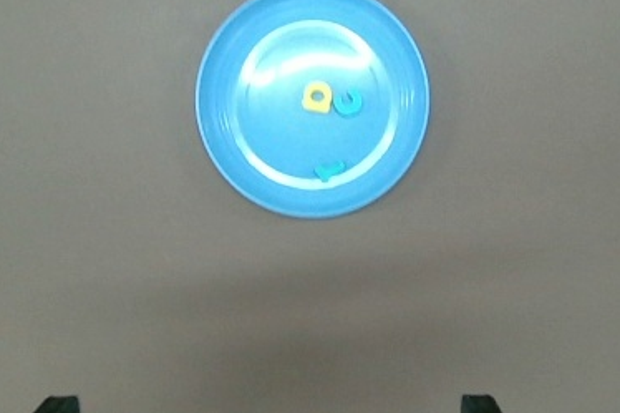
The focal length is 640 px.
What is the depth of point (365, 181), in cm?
55.8
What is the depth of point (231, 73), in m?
0.553
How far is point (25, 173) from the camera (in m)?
0.568
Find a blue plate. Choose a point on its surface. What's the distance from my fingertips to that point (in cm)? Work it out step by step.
Where the fingertips would meet: at (273, 409), depth ≈ 16.4 cm
Blue plate: at (314, 88), depth ≈ 55.7 cm
Forward = object depth − fingertip depth = 55.7 − 16.4 = 39.3 cm
Right of the fingertips ≈ 1.1 cm
Down from the fingertips ≈ -13.0 cm
Straight-line distance = √(forward² + right² + down²) = √(39.3² + 1.1² + (-13.0)²) = 41.4 cm
